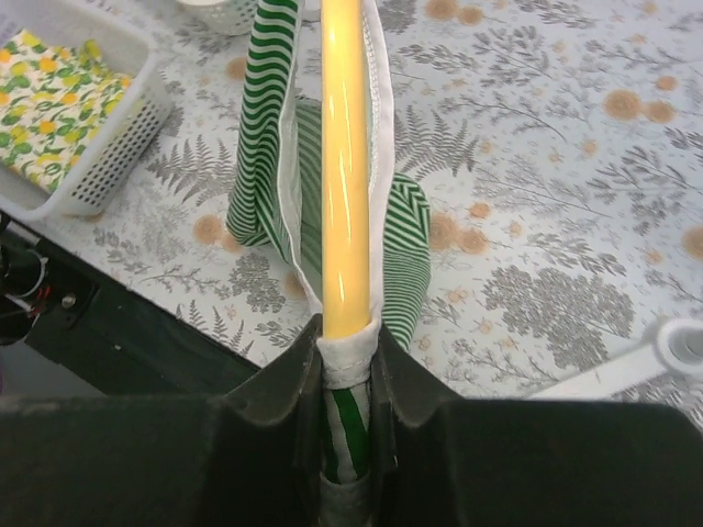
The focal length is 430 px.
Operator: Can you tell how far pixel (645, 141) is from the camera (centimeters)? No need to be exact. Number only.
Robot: 49
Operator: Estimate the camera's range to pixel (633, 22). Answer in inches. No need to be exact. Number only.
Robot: 21
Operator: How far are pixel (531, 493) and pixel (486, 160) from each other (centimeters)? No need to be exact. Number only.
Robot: 53
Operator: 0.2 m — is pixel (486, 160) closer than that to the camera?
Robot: no
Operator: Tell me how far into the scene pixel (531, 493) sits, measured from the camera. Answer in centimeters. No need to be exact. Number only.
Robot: 3
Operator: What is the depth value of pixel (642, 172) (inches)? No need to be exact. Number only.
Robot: 19
